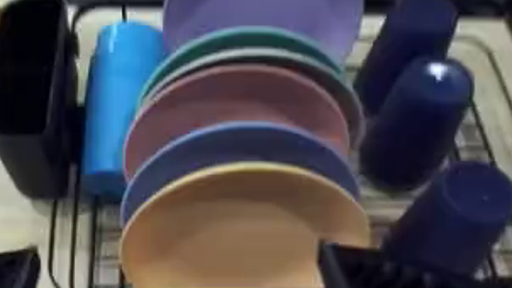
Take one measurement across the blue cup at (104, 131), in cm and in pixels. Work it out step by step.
True size ≈ 16.1 cm
Opposite edges: (87, 191), (138, 22)
Size in the image = √((138 - 87)² + (191 - 22)²) = 177 px
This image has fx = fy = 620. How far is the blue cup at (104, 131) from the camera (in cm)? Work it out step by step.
Distance = focal length · true size / size in the image = 620 · 16.1 / 177 = 56.4 cm
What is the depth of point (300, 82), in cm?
43.6
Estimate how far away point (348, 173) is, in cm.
42.5
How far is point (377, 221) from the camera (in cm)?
55.5
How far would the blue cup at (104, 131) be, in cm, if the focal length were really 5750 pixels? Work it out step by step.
Distance = focal length · true size / size in the image = 5750 · 16.1 / 177 = 523.0 cm
